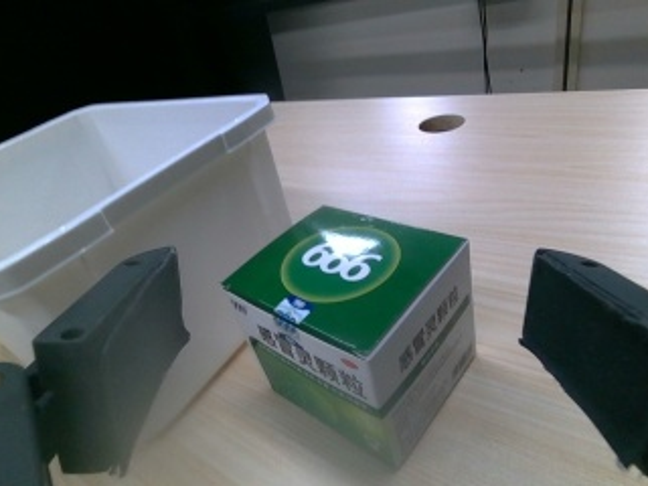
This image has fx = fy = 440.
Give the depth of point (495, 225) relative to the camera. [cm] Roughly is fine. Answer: about 31 cm
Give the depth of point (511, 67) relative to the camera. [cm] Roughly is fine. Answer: about 123 cm
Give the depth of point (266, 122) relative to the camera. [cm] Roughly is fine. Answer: about 24 cm
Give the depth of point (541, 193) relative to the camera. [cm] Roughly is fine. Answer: about 33 cm
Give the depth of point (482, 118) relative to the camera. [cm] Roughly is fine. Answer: about 46 cm
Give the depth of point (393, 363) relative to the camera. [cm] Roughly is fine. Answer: about 16 cm
